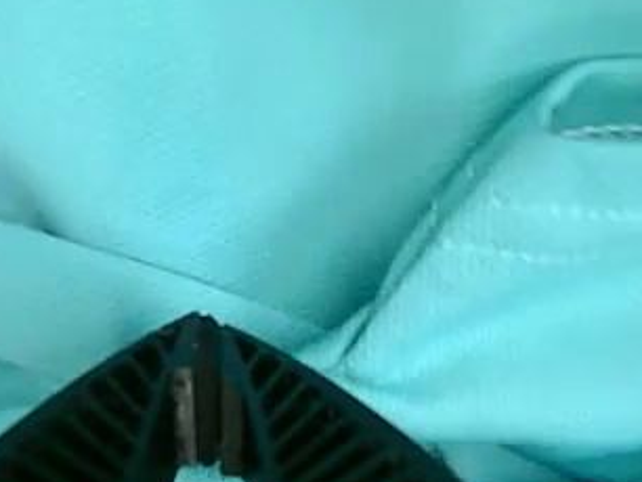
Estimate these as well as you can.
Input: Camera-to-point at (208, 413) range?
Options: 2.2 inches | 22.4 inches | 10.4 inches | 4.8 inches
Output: 4.8 inches
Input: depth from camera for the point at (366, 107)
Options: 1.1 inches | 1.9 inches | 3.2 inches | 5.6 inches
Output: 5.6 inches
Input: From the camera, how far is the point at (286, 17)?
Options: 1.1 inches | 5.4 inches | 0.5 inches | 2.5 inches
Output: 5.4 inches
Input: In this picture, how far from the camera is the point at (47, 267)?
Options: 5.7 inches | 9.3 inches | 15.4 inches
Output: 5.7 inches
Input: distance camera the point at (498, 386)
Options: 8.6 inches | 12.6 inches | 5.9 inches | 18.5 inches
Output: 5.9 inches
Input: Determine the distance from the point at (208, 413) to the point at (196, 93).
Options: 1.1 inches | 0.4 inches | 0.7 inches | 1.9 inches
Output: 1.9 inches
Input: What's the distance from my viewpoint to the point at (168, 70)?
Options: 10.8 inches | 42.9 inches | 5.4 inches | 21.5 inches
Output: 5.4 inches
